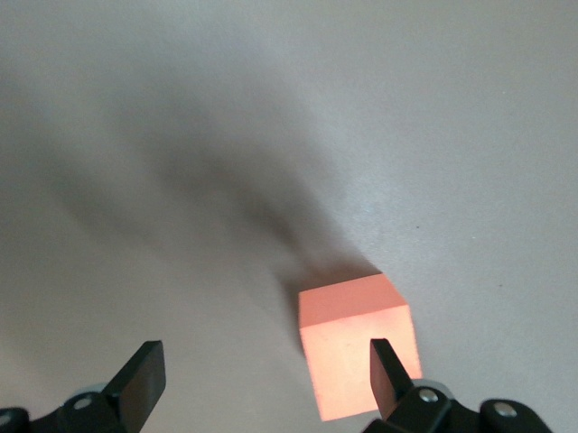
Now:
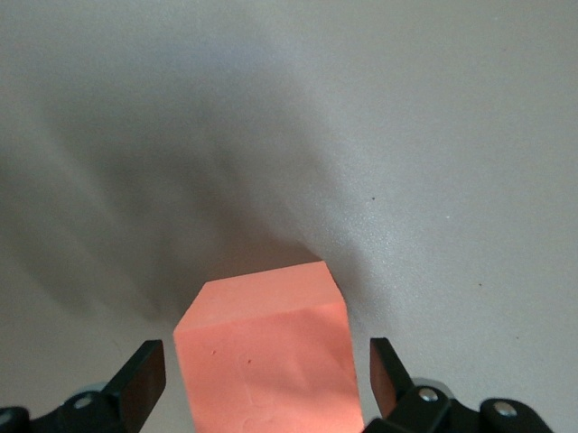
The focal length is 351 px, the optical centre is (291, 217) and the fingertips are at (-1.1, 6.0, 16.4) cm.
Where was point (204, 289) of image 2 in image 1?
[302, 297]
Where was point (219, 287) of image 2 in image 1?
[313, 295]
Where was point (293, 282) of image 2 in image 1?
[367, 291]
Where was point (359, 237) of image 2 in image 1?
[408, 255]
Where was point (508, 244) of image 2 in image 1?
[522, 255]
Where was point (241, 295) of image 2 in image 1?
[331, 301]
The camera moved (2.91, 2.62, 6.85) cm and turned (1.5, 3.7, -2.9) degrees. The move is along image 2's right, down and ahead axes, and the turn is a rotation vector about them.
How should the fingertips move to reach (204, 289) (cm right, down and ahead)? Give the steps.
Same point in image 1: (302, 297)
Lens distortion: small
Without the rotation = (302, 297) rotated by (-1.5, -3.7, 2.9) degrees = (275, 307)
Disparity in x = 275 - 204 = 71 px
Pixels from centre = 275 - 291 = -16 px
Depth = (focal length · move right - pixels from centre · move ahead) / disparity = (351 · 2.91 - (-16) · 6.85) / 71 = (1021.41 - (-109.6)) / 71 = 1131.01 / 71 = 15.9 cm
Right of the camera = (x - centre x) · depth / focal length = (204 - 291) · 15.9 / 351 = -3.9 cm
Down from the camera = (y - centre y) · depth / focal length = (289 - 217) · 15.9 / 351 = 3.3 cm
Offset = (right, down, depth) - fingertips = (-3.9, 3.3, 15.9) - (-1.1, 6.0, 16.4) = (-2.8, -2.7, -0.5) cm
Would the fingertips close on that exact spot? no
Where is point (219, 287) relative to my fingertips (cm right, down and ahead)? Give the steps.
Same point in image 1: (313, 295)
Lens distortion: small
Without the rotation = (313, 295) rotated by (-1.5, -3.7, 2.9) degrees = (286, 305)
Disparity in x = 286 - 219 = 67 px
Pixels from centre = 286 - 291 = -5 px
Depth = (focal length · move right - pixels from centre · move ahead) / disparity = (351 · 2.91 - (-5) · 6.85) / 67 = (1021.41 - (-34.25)) / 67 = 1055.66 / 67 = 15.8 cm
Right of the camera = (x - centre x) · depth / focal length = (219 - 291) · 15.8 / 351 = -3.2 cm
Down from the camera = (y - centre y) · depth / focal length = (287 - 217) · 15.8 / 351 = 3.2 cm
Offset = (right, down, depth) - fingertips = (-3.2, 3.2, 15.8) - (-1.1, 6.0, 16.4) = (-2.1, -2.8, -0.6) cm
Would the fingertips close on that exact spot? no
